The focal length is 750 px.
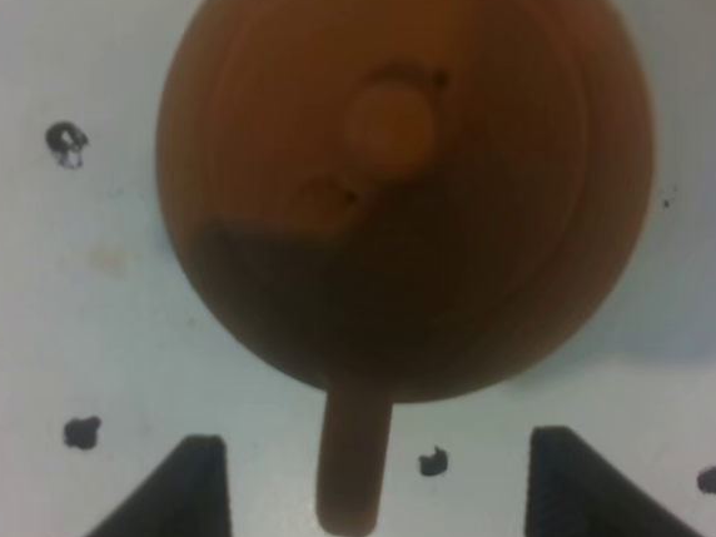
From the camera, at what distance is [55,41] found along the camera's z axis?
0.593ft

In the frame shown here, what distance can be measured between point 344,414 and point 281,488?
0.231ft

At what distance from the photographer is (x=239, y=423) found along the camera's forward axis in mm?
186

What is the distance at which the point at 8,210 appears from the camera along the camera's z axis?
18.5cm

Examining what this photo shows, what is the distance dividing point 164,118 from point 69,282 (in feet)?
0.26

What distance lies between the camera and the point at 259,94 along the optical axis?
0.11m

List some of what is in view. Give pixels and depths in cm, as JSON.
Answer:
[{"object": "brown teapot", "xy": [402, 172], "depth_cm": 10.9}]

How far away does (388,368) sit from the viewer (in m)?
0.12

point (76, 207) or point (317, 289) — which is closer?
point (317, 289)

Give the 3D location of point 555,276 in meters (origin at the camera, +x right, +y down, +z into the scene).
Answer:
(0.031, 0.001, 0.118)

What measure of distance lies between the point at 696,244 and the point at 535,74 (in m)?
0.08

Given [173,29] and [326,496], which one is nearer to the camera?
[326,496]

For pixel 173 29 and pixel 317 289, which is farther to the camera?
pixel 173 29

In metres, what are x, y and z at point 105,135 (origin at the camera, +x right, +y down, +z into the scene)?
(-0.061, -0.032, 0.182)

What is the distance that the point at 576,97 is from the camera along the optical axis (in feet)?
0.38

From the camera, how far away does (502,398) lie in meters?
0.18

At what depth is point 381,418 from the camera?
0.413 feet

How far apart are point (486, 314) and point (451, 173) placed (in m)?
0.02
